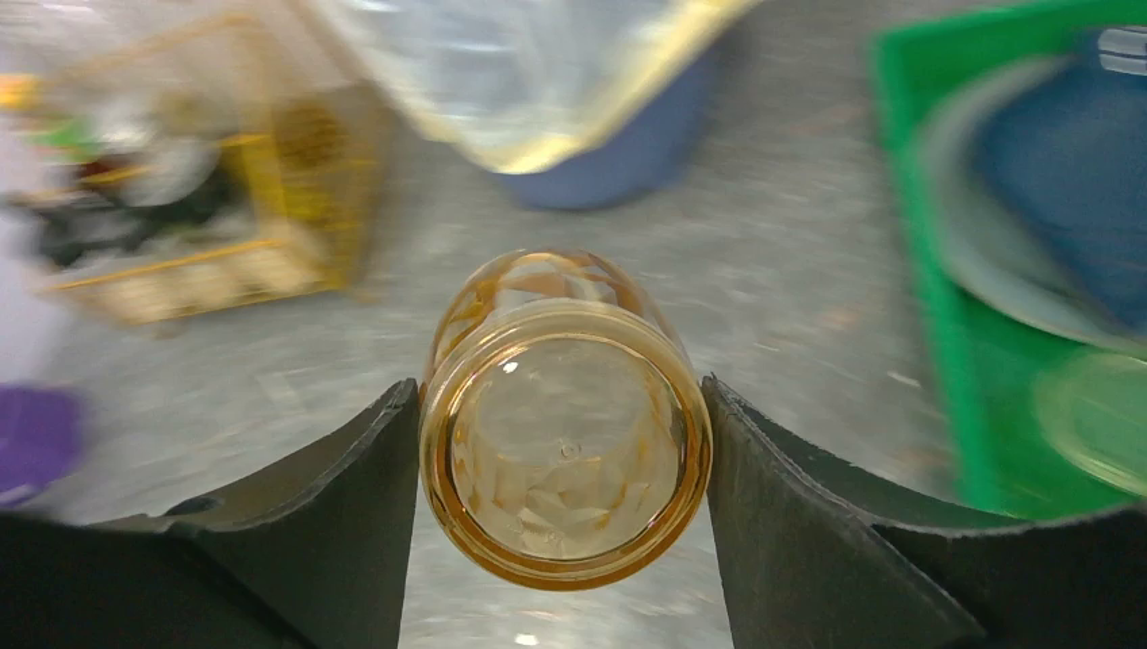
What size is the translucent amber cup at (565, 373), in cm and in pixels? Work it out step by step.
Real span ≈ 8.1 cm
Edge pixels: (565, 252), (565, 588)
Span in pixels = 588 - 252 = 336 px
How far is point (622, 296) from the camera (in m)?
0.13
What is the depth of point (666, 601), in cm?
35.3
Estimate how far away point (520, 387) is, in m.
0.12
